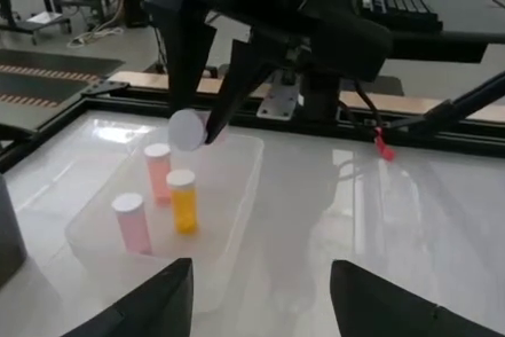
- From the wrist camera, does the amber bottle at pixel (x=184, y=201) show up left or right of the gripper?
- left
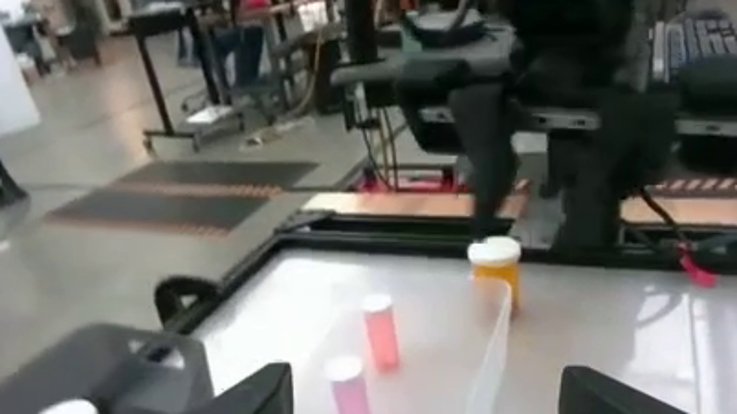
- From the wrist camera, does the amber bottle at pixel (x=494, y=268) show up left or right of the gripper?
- right
